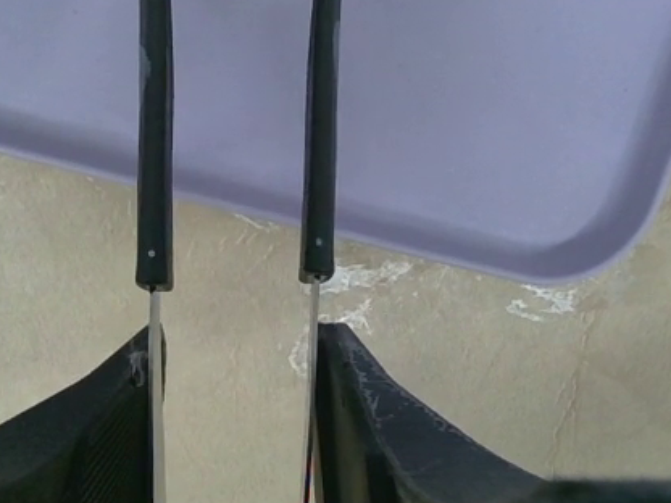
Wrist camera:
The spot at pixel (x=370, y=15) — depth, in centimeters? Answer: Looks like 19.8 cm.
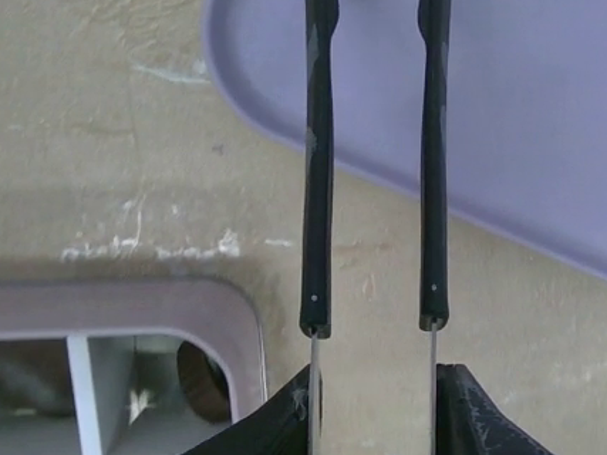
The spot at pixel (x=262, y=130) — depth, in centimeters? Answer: Looks like 21.0 cm.
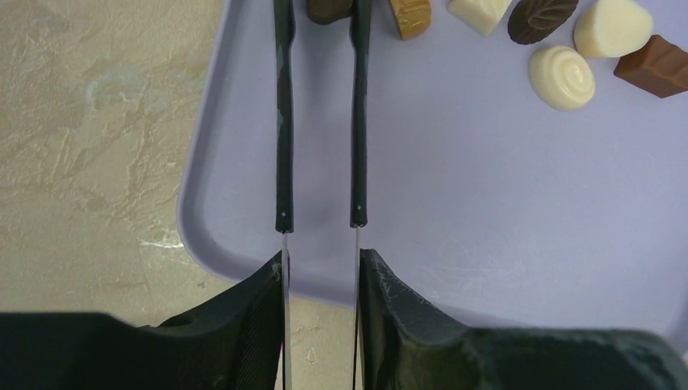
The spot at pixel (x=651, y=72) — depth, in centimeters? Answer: Looks like 18.4 cm.
